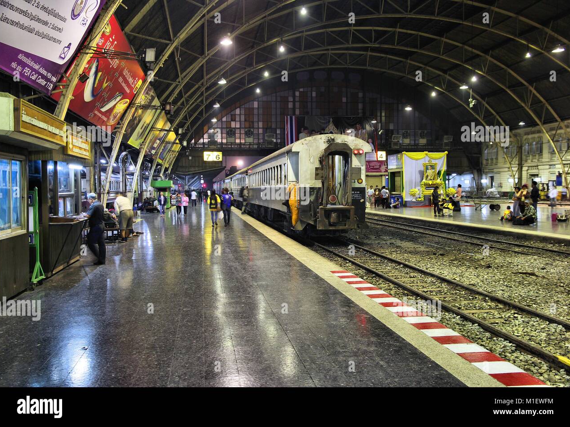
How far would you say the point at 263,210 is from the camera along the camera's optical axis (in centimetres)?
2194

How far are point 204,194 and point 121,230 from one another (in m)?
46.6

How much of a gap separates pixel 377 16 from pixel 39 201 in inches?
1084

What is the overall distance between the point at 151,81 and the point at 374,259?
17174mm

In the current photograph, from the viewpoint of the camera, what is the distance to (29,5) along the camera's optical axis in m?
9.28

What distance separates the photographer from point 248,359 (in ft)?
13.5

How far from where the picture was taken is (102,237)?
975 cm

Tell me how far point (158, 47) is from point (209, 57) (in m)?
7.59

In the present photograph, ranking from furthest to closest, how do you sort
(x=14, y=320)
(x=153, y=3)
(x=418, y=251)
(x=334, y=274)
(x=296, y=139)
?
1. (x=296, y=139)
2. (x=153, y=3)
3. (x=418, y=251)
4. (x=334, y=274)
5. (x=14, y=320)

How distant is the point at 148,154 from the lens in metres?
31.0

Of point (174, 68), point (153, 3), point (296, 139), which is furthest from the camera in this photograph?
point (296, 139)

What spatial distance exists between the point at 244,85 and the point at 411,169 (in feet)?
84.7

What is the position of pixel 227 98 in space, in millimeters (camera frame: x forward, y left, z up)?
(45159, 6074, 12171)

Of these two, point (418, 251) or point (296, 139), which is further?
point (296, 139)

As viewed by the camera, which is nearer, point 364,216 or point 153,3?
point 364,216

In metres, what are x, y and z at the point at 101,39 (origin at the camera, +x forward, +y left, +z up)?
(14.39, 6.20, 5.90)

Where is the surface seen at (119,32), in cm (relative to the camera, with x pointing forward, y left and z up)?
(1583, 617, 673)

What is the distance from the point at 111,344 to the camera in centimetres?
458

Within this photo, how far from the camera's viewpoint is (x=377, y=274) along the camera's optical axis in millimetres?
8788

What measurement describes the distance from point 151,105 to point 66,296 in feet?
65.1

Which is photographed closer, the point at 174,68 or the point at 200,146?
the point at 174,68

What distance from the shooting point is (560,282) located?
27.2 feet

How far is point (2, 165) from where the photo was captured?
648 centimetres
